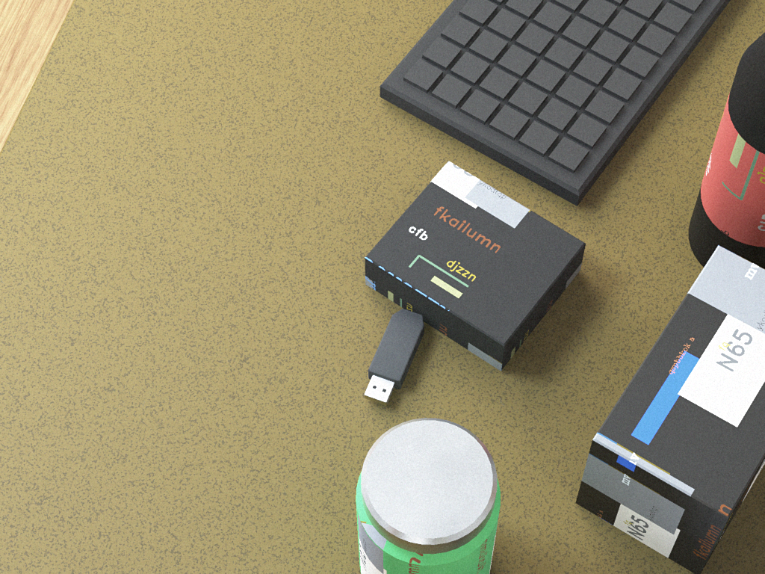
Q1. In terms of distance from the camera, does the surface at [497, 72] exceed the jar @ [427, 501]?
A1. Yes

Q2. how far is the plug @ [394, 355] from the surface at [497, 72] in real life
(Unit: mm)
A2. Approx. 184 millimetres

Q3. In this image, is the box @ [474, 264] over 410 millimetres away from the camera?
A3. Yes

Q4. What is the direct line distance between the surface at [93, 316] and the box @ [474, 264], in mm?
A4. Approx. 201 millimetres

